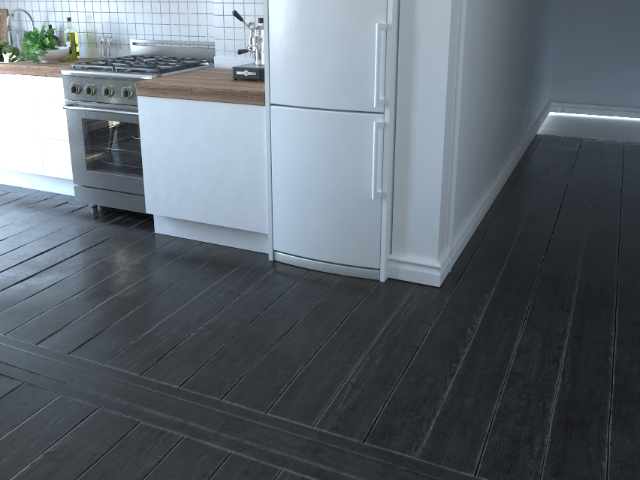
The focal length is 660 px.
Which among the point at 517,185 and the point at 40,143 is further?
the point at 517,185

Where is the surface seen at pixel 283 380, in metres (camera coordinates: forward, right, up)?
(2.44, -0.13, -0.50)

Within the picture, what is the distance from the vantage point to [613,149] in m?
5.67

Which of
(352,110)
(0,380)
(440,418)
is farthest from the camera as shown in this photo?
(352,110)

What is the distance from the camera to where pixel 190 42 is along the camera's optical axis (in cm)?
414

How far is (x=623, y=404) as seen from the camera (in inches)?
91.5

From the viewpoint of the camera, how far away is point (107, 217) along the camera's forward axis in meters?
4.04

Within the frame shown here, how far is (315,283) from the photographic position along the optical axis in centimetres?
318

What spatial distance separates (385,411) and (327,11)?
1.67 m

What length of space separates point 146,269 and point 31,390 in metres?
1.04

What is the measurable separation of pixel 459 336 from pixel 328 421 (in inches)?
29.8

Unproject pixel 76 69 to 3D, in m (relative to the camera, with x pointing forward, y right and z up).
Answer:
(3.82, -1.45, 1.01)

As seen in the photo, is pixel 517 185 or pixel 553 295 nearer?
pixel 553 295

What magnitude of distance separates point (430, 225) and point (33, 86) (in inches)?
109

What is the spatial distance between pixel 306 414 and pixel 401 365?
46cm

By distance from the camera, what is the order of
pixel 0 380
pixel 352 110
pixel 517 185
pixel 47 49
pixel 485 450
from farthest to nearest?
pixel 517 185
pixel 47 49
pixel 352 110
pixel 0 380
pixel 485 450

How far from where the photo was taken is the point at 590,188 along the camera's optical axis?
15.1 ft

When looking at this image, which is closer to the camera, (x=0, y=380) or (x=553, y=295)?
(x=0, y=380)

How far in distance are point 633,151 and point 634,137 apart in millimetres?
719

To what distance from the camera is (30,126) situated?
169 inches

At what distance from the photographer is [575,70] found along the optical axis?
6998mm

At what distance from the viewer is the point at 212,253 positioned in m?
3.52

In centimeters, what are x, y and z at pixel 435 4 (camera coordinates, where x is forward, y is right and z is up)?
(273, 49, 99)
